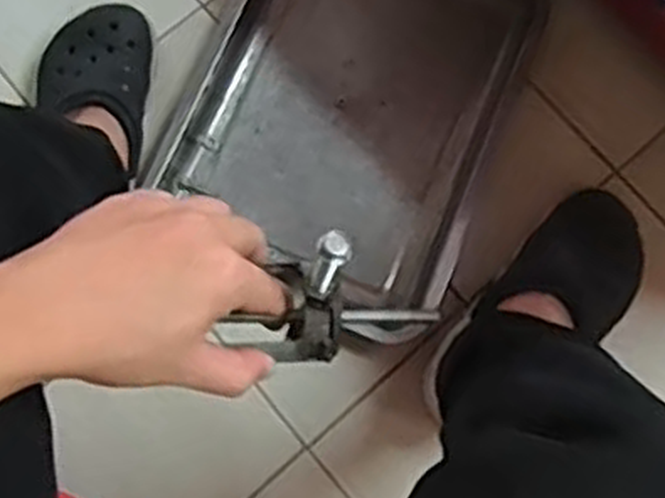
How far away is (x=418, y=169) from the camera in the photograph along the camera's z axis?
0.922 meters

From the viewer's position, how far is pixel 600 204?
0.848 metres

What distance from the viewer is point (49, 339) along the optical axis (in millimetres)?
361

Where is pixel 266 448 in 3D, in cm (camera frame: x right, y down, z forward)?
(-6.1, 17.6, 87.7)

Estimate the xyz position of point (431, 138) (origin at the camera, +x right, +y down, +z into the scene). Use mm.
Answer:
(96, -110, 925)

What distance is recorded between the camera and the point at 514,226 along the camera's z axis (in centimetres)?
92.4

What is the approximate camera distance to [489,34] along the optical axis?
0.929 meters

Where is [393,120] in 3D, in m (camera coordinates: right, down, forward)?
(0.059, -0.129, 0.928)

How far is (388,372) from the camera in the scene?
899 millimetres

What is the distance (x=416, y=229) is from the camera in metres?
0.906

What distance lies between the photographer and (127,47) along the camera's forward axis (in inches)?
33.97

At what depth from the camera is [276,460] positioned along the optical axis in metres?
0.880

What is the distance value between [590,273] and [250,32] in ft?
1.286
